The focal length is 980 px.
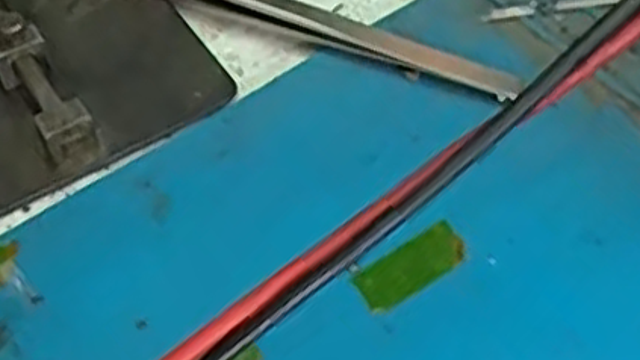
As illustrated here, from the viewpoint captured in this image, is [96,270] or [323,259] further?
[96,270]

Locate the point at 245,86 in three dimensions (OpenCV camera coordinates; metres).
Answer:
(-0.017, -0.022, 0.226)

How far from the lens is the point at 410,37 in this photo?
0.235m

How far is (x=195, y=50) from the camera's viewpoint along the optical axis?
0.229 metres

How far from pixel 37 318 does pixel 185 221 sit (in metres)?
0.035

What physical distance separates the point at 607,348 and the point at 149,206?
0.309 ft

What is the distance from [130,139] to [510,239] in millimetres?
84

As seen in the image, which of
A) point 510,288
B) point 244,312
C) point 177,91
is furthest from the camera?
point 177,91

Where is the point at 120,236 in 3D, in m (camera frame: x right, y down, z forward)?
(-0.041, 0.012, 0.200)

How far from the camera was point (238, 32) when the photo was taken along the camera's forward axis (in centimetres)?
23.8

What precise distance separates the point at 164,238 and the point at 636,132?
10.4 centimetres

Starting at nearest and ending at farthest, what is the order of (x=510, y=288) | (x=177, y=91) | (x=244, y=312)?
1. (x=244, y=312)
2. (x=510, y=288)
3. (x=177, y=91)

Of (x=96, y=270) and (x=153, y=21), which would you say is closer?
(x=96, y=270)

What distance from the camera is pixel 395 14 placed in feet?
0.790

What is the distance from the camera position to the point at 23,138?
21.5 centimetres

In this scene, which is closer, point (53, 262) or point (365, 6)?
point (53, 262)

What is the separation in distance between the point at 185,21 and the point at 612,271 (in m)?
0.114

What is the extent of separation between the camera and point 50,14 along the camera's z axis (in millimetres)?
238

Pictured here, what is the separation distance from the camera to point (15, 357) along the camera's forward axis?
0.184 meters

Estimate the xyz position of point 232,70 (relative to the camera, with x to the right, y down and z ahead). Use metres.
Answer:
(-0.021, -0.026, 0.230)

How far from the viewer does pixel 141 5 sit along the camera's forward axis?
24.0 cm

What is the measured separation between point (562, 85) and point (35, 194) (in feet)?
0.372

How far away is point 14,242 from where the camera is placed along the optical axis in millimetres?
199
